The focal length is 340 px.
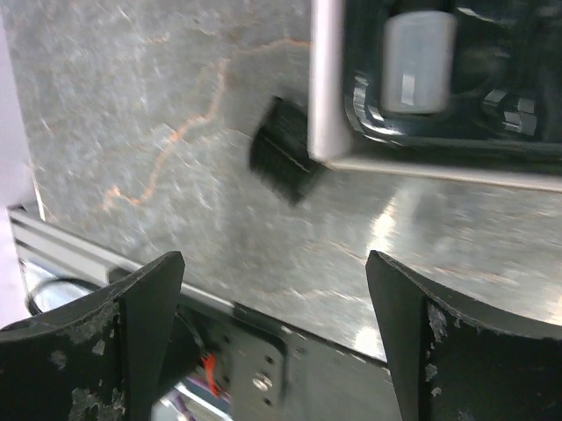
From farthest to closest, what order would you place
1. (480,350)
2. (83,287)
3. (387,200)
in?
(83,287), (387,200), (480,350)

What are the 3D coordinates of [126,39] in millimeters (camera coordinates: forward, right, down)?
(253, -113, -128)

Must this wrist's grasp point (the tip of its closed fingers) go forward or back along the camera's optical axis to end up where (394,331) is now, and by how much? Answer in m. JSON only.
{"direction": "back", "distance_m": 0.033}

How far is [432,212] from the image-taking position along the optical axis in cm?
17.3

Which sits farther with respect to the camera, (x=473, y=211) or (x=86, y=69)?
(x=86, y=69)

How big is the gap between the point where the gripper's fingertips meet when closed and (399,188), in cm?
7.8

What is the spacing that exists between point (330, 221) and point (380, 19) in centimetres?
11.5

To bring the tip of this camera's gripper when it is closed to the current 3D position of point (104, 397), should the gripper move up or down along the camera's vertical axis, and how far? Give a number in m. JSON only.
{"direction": "down", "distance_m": 0.024}

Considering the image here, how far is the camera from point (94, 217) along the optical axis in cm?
33.9

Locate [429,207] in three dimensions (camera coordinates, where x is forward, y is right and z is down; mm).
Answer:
(174, 76, -2)

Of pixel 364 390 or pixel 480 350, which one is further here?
pixel 364 390

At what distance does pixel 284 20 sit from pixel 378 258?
13.8 centimetres

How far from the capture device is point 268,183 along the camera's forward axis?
0.218 metres

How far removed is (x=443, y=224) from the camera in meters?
0.172

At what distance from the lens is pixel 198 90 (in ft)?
0.757

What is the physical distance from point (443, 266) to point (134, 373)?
15.1cm

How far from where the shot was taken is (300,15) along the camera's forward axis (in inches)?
7.16

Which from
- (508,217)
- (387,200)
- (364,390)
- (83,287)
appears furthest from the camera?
(83,287)

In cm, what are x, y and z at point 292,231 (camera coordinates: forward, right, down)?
(22.1, 0.8, 1.4)

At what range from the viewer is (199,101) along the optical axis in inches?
9.14

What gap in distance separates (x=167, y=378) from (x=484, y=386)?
0.232 metres

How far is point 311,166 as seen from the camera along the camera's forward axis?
0.627 feet

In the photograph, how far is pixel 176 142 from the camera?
9.96 inches

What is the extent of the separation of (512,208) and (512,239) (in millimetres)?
15

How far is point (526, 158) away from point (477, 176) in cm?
1.4

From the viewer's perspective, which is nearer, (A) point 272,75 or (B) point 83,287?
(A) point 272,75

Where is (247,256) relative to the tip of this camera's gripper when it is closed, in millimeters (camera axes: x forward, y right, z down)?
(98, -21, 12)
